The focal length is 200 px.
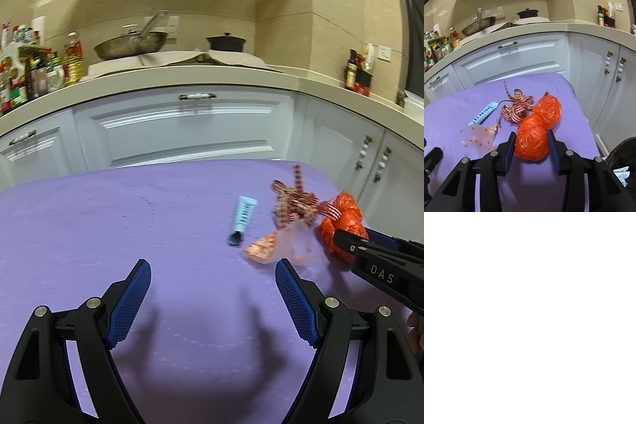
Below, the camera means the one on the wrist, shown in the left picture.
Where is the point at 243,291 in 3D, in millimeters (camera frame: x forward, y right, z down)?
(170, 28, 71)

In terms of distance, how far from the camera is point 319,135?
63.8 centimetres

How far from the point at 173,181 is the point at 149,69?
40.8 centimetres

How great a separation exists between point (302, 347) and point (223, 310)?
76mm

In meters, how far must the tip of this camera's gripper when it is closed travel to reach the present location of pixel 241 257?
0.075

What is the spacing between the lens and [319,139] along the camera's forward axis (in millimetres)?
644

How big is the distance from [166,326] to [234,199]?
0.184 m

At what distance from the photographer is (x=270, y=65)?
34.23 inches

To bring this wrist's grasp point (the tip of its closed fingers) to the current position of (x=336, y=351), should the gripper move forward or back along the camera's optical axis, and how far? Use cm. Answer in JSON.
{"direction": "back", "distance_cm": 8.5}

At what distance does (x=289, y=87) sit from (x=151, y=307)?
0.808 meters

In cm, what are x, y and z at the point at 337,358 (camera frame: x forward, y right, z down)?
(4.3, 4.1, 4.8)

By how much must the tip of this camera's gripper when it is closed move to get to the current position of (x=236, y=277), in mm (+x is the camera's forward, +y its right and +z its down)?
(50, 22, 27)

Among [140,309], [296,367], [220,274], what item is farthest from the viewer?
[220,274]

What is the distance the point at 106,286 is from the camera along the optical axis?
165 mm

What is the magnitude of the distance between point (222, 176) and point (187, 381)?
27.6 centimetres

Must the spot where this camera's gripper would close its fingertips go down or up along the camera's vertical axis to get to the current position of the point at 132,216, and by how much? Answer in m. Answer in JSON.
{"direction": "up", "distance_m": 0.028}

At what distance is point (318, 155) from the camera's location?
674 millimetres

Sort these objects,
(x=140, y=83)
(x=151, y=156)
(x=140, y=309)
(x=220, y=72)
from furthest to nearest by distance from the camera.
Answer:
(x=151, y=156) > (x=220, y=72) > (x=140, y=83) > (x=140, y=309)

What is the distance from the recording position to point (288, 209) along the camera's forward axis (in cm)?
22.7

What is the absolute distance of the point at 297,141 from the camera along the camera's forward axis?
76.5 cm

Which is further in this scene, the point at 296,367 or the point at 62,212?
the point at 62,212

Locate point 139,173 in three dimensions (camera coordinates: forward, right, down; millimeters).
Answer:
(322, -123, -66)

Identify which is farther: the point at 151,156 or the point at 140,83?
the point at 151,156

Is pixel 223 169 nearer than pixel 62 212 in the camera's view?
No

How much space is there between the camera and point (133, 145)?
23.60 inches

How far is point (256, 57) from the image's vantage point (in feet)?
2.255

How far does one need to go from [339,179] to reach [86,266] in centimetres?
74.1
